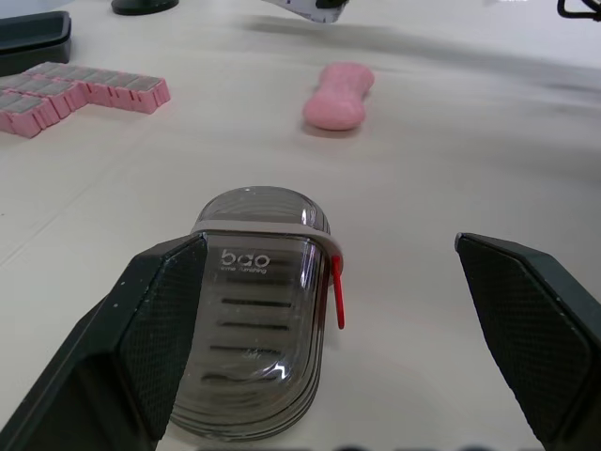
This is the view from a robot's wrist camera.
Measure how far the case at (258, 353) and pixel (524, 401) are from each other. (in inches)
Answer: ~3.4 inches.
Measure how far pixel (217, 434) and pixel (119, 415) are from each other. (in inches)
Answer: ~3.0 inches.
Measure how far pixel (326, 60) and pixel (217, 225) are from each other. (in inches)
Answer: ~11.4 inches.
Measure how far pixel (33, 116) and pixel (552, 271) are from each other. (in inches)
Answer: ~14.4 inches.
